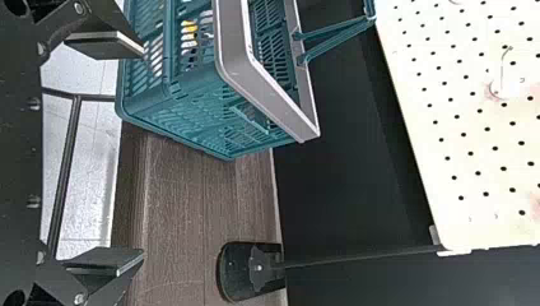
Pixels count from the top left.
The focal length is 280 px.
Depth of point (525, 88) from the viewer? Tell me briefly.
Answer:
About 15.0 inches.
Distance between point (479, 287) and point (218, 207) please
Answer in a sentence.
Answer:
My estimate is 14.9 inches.
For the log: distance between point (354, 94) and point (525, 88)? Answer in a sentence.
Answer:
That's roughly 9.9 inches.
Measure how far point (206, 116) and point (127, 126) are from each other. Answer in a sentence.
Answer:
I'd say 3.7 inches.
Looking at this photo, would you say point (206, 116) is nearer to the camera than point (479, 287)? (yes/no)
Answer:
Yes
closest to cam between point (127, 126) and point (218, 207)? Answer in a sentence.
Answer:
Point (127, 126) sits closer.
